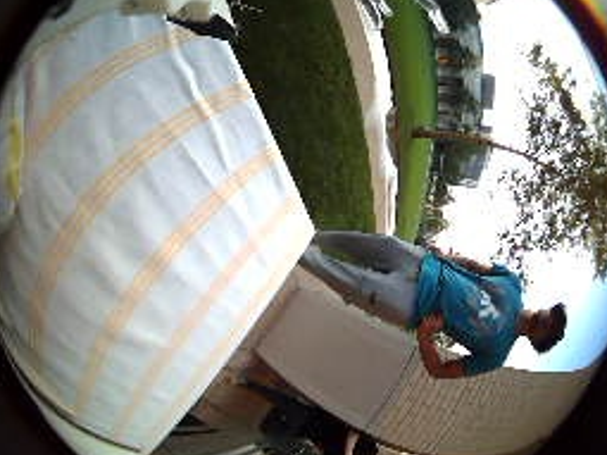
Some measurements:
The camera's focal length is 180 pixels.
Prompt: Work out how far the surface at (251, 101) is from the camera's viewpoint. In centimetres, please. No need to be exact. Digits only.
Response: 13

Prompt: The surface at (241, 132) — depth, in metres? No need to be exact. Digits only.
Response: 0.13

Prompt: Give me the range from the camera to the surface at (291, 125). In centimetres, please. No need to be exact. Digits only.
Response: 111

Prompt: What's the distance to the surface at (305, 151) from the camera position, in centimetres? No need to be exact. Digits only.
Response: 129

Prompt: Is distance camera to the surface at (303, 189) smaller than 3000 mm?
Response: Yes.

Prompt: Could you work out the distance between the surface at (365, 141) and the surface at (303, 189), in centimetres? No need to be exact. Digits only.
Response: 131

